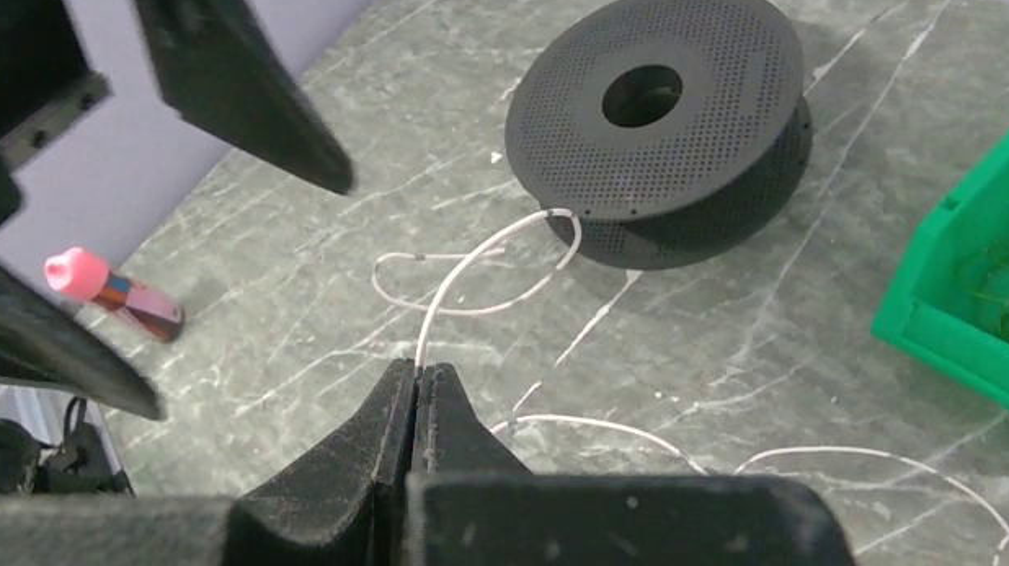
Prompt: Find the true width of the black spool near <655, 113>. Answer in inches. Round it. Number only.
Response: 7

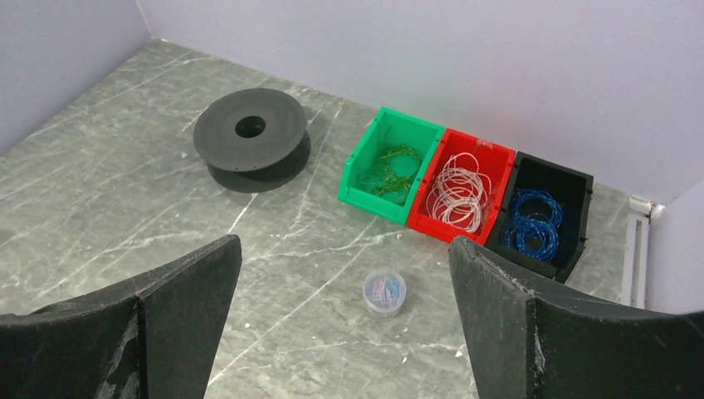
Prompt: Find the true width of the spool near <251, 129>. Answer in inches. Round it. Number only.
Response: 7

